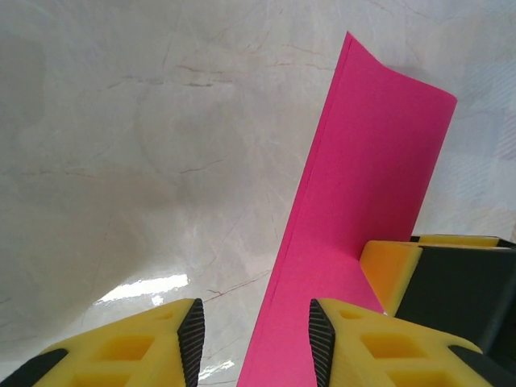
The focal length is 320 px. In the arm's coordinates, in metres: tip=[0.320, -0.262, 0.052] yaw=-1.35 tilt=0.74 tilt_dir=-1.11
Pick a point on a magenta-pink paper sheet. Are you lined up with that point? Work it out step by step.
Magenta-pink paper sheet: pixel (363, 185)
Going straight down, the gripper lands at: (195, 271)
Gap right in the picture ≈ 0.102 m
Gap up in the picture ≈ 0.016 m
Picture right, in the arm's axes = (cos(yaw), sin(yaw)) = (cos(-1.35), sin(-1.35)) = (0.219, -0.976)
Picture up, in the arm's axes = (-sin(yaw), cos(yaw)) = (0.976, 0.219)
Move = gap right × picture right + gap up × picture up = 0.102 × (0.219, -0.976) + 0.016 × (0.976, 0.219) = (0.038, -0.096) m
Goal = tip + move = (0.320, -0.262) + (0.038, -0.096) = (0.358, -0.358) m
Distance to move = √(0.038² + (-0.096)²) = 0.103 m
Lined up (within 0.02 m)? 0.103 ≥ 0.02, so no
